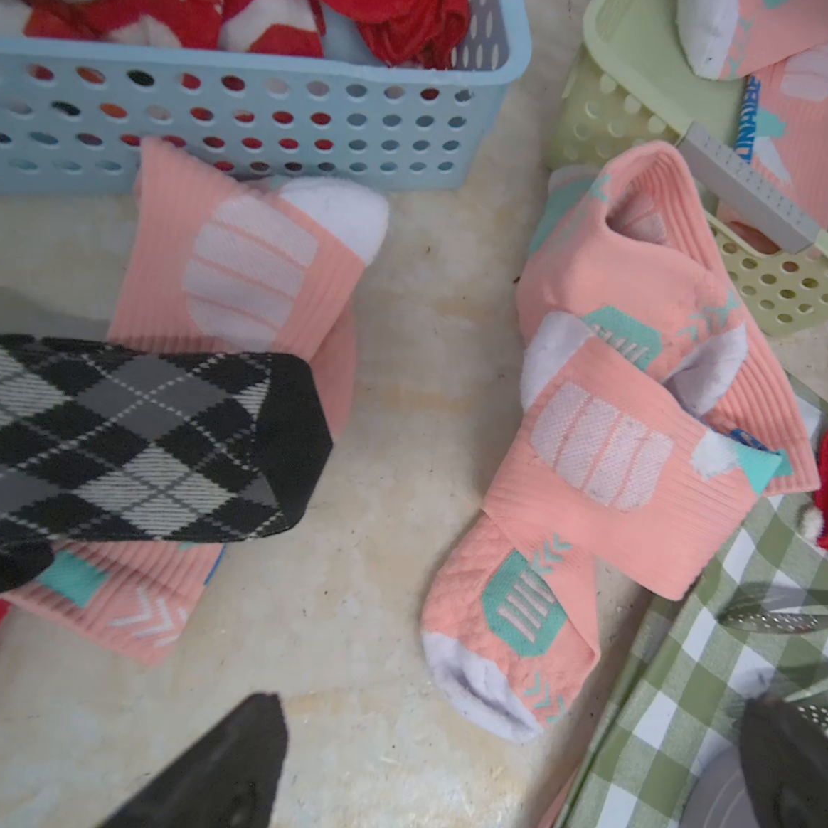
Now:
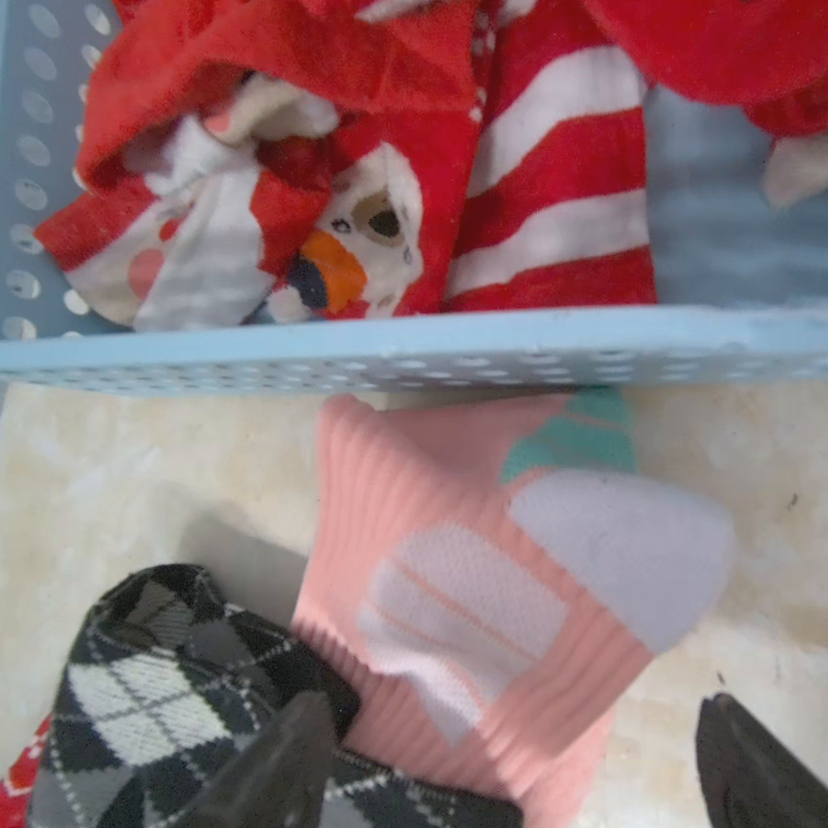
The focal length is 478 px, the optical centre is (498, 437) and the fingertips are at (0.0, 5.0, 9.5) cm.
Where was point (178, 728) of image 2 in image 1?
[14, 403]
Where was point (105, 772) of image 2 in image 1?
out of view
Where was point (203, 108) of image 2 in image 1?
out of view
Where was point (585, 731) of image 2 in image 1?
[337, 317]
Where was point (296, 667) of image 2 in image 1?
[123, 352]
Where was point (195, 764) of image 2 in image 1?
[38, 426]
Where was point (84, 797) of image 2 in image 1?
out of view
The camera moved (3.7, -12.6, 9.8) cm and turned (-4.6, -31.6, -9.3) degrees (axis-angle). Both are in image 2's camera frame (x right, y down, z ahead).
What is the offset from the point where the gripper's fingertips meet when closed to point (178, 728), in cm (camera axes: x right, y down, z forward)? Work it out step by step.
In image 1: (14, 403)
Lens distortion: small
Corrected for the turn = (14, 403) rotated by (4.6, 31.6, 9.3) degrees = (388, 339)
Disparity in y = 339 − 728 = -389 px
Pixels from centre = 339 − 437 = -98 px
Depth = (focal length × move down − pixels from centre × move ahead) / disparity = (478 × (-12.6) − (-98) × 9.8) / (-389) = (-6022.8 − (-960.4)) / (-389) = -5062.4 / (-389) = 13.0 cm
Right of the camera ≈ -8.7 cm
Down from the camera ≈ 7.4 cm
From the fingertips = (right, down, depth) − fingertips = (-8.7, 7.4, 13.0) − (0.0, 5.0, 9.5) = (-8.7, 2.4, 3.5) cm
Between the fingers? no
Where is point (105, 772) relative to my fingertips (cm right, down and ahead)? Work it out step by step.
In image 1: out of view, so can't triangulate
Depth by eye ≈ 13.7 cm
Right of the camera ≈ -11.3 cm
Down from the camera ≈ 9.0 cm
From the fingertips = (right, down, depth) − fingertips = (-11.3, 9.0, 13.7) − (0.0, 5.0, 9.5) = (-11.3, 4.0, 4.2) cm
Between the fingers? no
